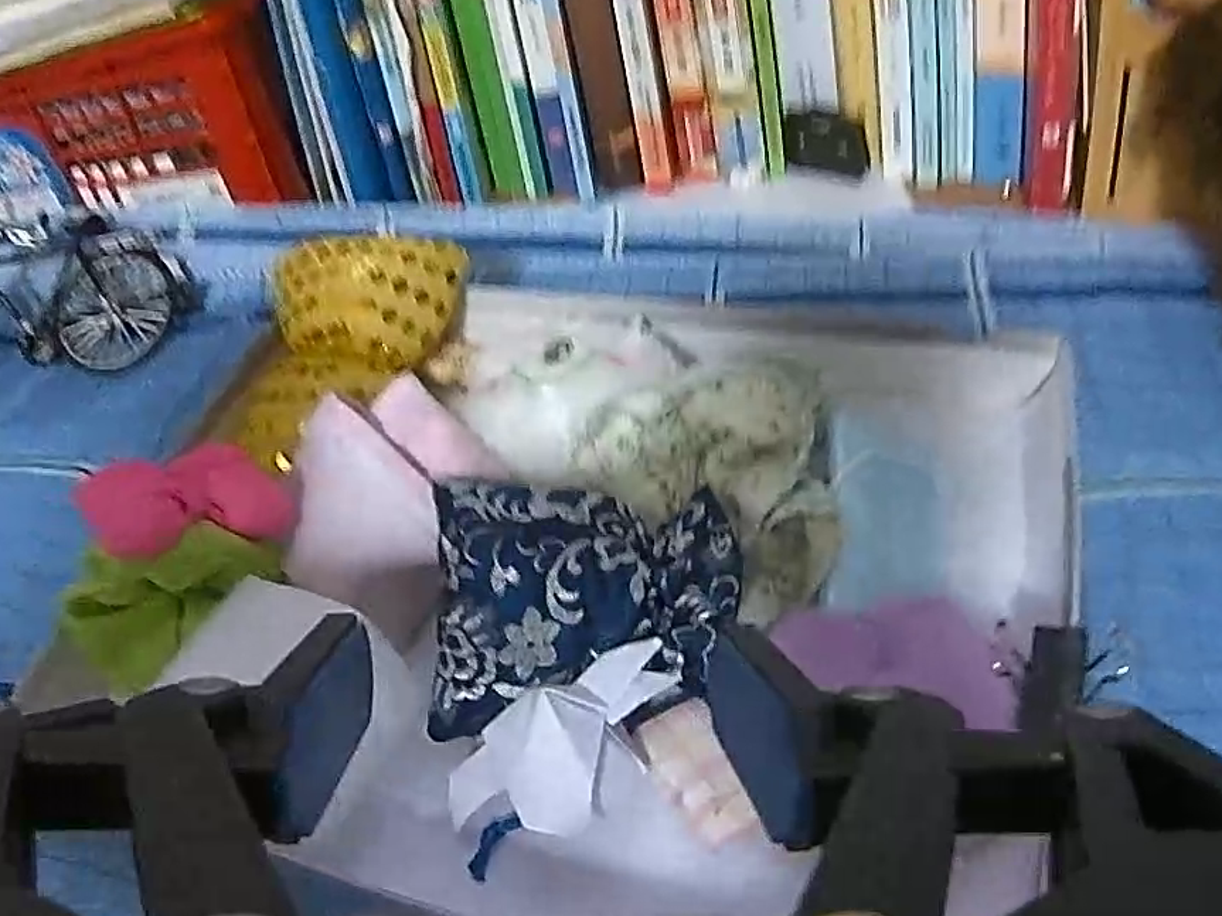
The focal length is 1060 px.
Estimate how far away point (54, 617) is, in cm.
36.1
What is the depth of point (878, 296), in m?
0.41
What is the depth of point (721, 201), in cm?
49.5
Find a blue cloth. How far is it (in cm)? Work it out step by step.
Pixel: (551, 572)
Endpoints: (440, 609), (734, 619)
Size in pixels = √((734 − 440)² + (619 − 609)²) = 294 px
Physical size ≈ 8.4 cm
Distance = focal length × physical size / size in pixels = 1060 × 8.4 / 294 = 30.3 cm
